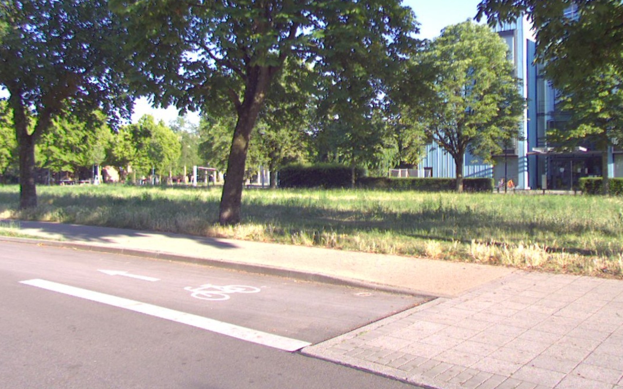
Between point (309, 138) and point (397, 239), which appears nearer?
point (397, 239)

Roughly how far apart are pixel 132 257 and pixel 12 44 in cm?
819

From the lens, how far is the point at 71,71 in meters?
18.8

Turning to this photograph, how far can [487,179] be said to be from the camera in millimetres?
41539

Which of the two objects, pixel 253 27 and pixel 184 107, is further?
pixel 184 107

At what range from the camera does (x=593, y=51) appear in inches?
444

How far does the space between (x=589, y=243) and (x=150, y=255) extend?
7.17 meters

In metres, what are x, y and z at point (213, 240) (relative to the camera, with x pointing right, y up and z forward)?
(-1.92, -0.87, 11.63)

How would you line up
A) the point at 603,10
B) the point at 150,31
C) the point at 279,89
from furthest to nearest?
the point at 279,89 → the point at 150,31 → the point at 603,10

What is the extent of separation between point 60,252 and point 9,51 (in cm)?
764

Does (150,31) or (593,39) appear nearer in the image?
(593,39)

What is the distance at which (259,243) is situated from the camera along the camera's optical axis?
10.9 meters

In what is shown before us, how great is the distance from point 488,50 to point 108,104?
22292mm

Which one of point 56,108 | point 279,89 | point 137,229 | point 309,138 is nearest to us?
point 137,229

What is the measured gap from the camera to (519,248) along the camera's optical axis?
9252mm

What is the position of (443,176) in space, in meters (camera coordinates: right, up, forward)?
(11.75, 1.58, 51.78)

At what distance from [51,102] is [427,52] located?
12754mm

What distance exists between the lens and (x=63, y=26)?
1890 cm

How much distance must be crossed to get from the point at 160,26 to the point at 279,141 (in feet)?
105

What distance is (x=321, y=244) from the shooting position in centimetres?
1042

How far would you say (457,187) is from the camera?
42833 mm

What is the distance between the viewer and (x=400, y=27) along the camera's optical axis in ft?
39.3

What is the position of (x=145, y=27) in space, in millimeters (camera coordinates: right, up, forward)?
(-3601, 3544, 12625)
